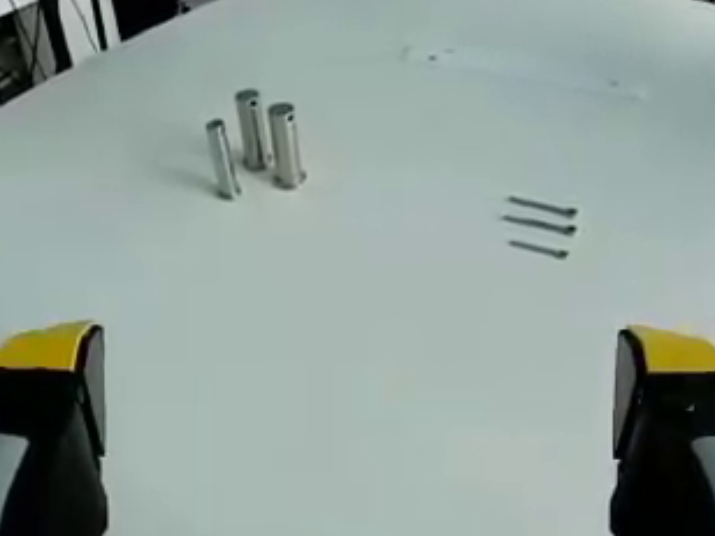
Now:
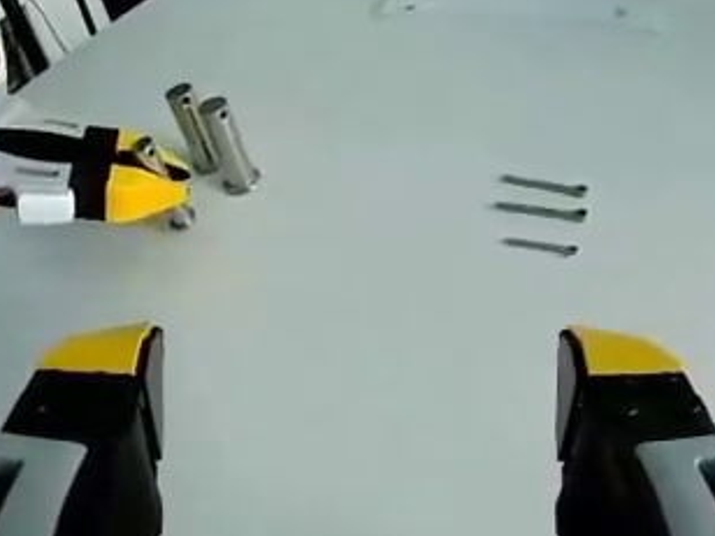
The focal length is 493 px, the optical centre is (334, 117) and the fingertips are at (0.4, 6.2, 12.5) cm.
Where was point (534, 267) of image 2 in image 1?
[533, 264]
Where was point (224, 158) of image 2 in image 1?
[280, 157]
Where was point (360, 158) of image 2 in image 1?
[392, 174]
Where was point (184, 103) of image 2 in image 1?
[251, 105]
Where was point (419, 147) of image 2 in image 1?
[440, 169]
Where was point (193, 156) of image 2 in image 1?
[246, 154]
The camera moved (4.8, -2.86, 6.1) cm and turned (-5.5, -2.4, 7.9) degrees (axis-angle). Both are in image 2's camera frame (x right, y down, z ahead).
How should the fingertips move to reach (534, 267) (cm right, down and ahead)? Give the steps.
Match in image 1: (533, 264)
Lens distortion: large, but it has little effect on this depth
Corrected for the turn = (533, 264) rotated by (5.5, 2.4, -7.9) degrees = (568, 186)
Disparity in y = 186 - 267 = -81 px
Pixels from centre = 186 - 117 = 69 px
Depth = (focal length × move down - pixels from centre × move ahead) / disparity = (493 × (-2.86) - 69 × 6.1) / (-81) = (-1409.98 - 420.9) / (-81) = -1830.88 / (-81) = 22.6 cm
Right of the camera ≈ 10.1 cm
Down from the camera ≈ 7.6 cm
From the fingertips = (right, down, depth) - fingertips = (10.1, 7.6, 22.6) - (0.4, 6.2, 12.5) = (9.7, 1.4, 10.1) cm
If I closed now, would that point be between the fingertips? no
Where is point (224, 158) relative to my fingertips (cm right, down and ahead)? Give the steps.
Match in image 1: (280, 157)
Lens distortion: small
Corrected for the turn = (280, 157) rotated by (5.5, 2.4, -7.9) degrees = (304, 115)
Disparity in x = 304 - 224 = 80 px
Pixels from centre = 304 - 334 = -30 px
Depth = (focal length × move right - pixels from centre × move ahead) / disparity = (493 × 4.8 - (-30) × 6.1) / 80 = (2366.4 - (-183)) / 80 = 2549.4 / 80 = 31.9 cm
Right of the camera ≈ -7.3 cm
Down from the camera ≈ 2.7 cm
From the fingertips = (right, down, depth) - fingertips = (-7.3, 2.7, 31.9) - (0.4, 6.2, 12.5) = (-7.7, -3.5, 19.4) cm
If I closed now, would that point be between the fingertips? no
